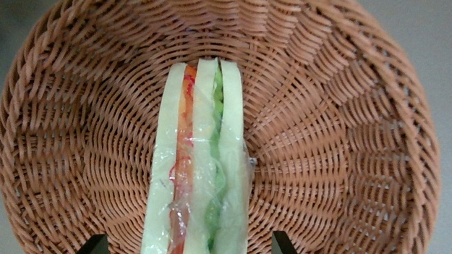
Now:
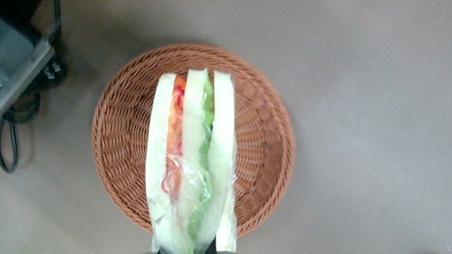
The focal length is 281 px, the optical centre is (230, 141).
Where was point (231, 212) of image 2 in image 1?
moved
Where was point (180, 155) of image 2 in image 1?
moved
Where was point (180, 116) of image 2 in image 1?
moved
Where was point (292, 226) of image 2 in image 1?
out of view
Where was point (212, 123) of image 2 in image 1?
moved
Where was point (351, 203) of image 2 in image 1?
out of view
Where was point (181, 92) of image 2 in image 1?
moved
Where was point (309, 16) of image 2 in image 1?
out of view
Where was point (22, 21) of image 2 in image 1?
out of view
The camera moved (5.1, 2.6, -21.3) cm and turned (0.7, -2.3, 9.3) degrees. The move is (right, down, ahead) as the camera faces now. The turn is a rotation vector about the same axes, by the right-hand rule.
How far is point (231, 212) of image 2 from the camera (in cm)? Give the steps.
In image 1: it moved, so can't triangulate
Estimated depth: about 14.3 cm
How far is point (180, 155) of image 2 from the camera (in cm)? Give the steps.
In image 1: it moved, so can't triangulate
Estimated depth: about 13.6 cm
